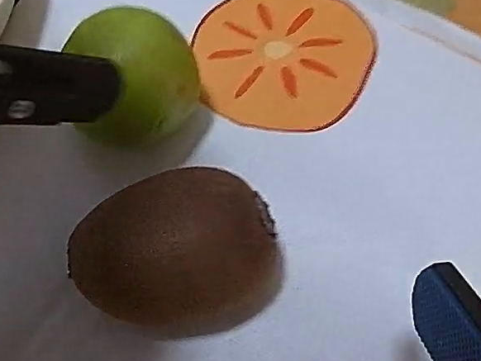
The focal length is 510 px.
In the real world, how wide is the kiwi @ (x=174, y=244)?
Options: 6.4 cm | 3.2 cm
6.4 cm
